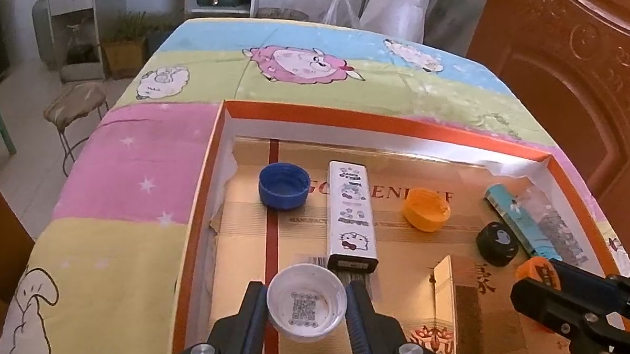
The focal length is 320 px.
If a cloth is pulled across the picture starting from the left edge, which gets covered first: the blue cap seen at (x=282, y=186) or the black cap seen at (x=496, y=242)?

the blue cap

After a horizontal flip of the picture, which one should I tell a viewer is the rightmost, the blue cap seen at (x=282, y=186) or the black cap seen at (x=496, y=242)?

the blue cap

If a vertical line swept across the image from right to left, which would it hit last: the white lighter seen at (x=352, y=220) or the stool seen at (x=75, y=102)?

the stool

